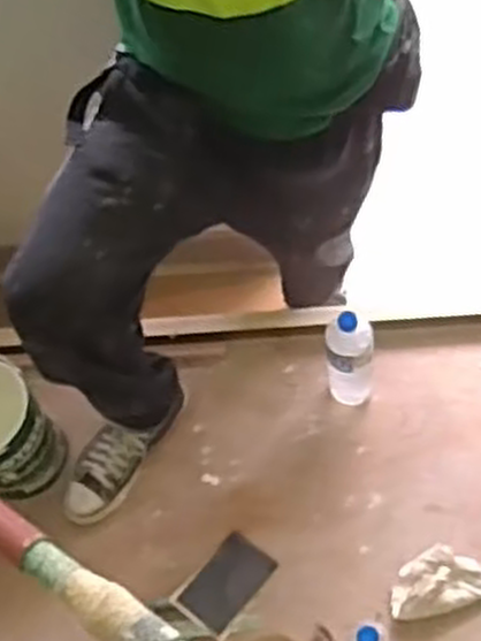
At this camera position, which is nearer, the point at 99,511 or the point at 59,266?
the point at 59,266

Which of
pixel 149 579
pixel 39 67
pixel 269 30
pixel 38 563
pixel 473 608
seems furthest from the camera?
pixel 39 67

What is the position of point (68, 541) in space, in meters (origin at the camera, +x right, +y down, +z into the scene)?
(-0.294, 0.383, 1.604)

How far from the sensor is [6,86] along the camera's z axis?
5.798 ft

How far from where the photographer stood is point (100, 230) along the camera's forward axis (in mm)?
1187

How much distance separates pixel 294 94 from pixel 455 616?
2.718ft

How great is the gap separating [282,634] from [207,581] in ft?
0.50

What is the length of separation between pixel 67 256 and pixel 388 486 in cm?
69.8

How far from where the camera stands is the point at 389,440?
158.3cm

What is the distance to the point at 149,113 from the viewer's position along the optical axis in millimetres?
1231

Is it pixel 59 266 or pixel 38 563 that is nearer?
pixel 38 563

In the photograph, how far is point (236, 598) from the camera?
1.49 m

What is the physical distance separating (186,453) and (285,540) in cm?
23.8

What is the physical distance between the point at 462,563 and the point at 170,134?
0.79 meters

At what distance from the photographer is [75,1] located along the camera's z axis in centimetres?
162.5

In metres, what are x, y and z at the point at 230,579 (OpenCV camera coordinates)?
(-0.016, 0.428, 1.500)

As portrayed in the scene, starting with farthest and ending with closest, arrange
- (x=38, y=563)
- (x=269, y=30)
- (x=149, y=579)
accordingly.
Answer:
(x=149, y=579), (x=269, y=30), (x=38, y=563)

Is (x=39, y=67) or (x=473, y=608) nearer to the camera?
(x=473, y=608)

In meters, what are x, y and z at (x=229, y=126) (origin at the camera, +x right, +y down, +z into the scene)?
(-0.012, -0.258, 1.237)

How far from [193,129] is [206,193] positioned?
0.10m

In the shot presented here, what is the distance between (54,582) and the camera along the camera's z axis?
557mm

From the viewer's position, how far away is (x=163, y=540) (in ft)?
5.16

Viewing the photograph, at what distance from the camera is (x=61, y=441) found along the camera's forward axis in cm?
162.9
